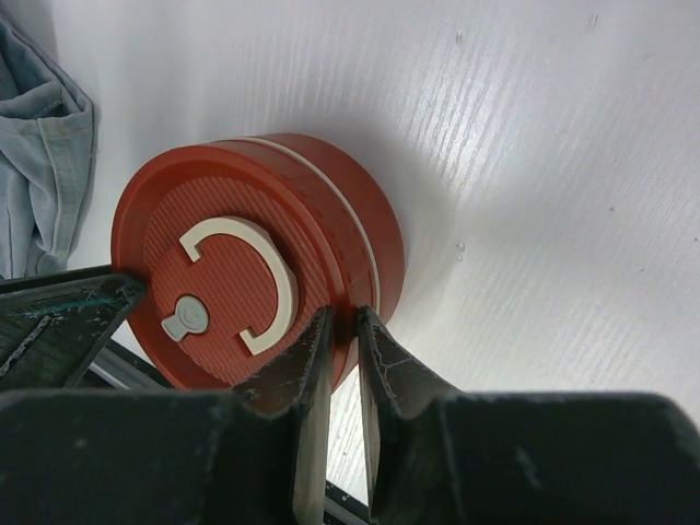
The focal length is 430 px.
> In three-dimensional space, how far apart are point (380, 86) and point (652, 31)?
approx. 9 centimetres
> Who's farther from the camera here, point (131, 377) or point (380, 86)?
point (131, 377)
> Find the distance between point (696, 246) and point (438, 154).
approx. 10 centimetres
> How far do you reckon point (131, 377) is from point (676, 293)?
approx. 38 centimetres
